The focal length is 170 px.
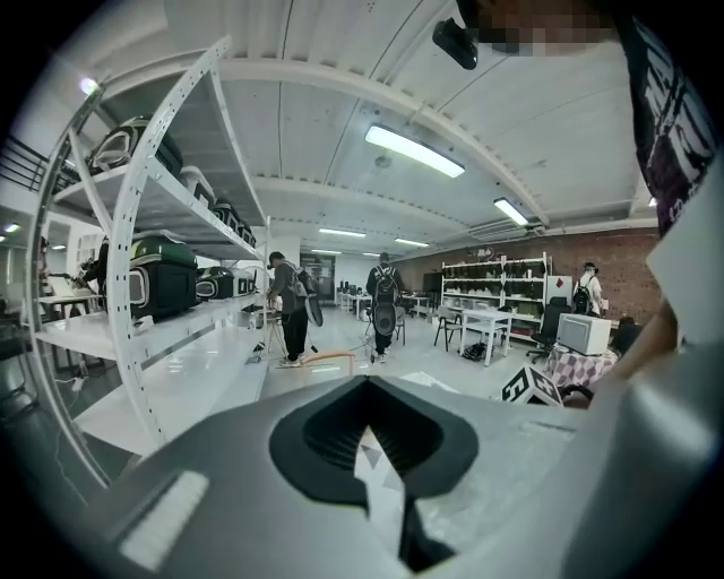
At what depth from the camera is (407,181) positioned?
2.470 metres

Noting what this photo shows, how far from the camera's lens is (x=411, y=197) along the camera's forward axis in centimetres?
297.2

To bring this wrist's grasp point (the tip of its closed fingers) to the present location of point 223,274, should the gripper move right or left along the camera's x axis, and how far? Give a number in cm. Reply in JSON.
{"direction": "left", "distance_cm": 98.4}

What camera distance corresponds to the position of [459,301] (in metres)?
4.378

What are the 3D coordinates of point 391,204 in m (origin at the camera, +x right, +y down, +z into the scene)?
(0.586, -1.730, 3.158)

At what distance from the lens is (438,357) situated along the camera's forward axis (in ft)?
8.305

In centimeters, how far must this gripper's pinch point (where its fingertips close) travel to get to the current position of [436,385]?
66.1

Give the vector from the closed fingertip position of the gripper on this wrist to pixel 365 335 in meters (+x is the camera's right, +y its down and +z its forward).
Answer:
(0.066, 0.907, 3.498)

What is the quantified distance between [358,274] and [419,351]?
268.6cm

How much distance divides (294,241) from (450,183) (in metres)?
4.204

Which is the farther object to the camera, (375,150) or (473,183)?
(473,183)

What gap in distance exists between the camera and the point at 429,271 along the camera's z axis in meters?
4.755

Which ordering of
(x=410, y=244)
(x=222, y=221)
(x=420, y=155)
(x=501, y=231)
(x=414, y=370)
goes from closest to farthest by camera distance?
1. (x=222, y=221)
2. (x=420, y=155)
3. (x=414, y=370)
4. (x=501, y=231)
5. (x=410, y=244)

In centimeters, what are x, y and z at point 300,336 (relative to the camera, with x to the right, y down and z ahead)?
(-87.0, 64.0, 227.2)

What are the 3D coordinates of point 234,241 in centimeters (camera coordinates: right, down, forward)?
(-74.8, -29.0, 84.5)

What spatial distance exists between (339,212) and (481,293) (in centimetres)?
402.3

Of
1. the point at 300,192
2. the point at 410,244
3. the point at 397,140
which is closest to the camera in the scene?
the point at 397,140

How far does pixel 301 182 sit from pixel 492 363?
4.258m

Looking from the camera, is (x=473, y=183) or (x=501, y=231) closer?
(x=473, y=183)

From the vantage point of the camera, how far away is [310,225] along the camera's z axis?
14.534 feet

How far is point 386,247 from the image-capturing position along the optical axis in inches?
183.76

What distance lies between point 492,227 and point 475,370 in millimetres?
3388

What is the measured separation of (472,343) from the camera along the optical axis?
119.46 inches

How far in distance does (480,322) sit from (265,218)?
3633mm

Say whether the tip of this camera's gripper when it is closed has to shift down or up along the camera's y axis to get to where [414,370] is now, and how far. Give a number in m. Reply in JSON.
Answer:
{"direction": "down", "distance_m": 1.048}

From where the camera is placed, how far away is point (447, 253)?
180.28 inches

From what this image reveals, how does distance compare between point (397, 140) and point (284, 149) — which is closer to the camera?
point (397, 140)
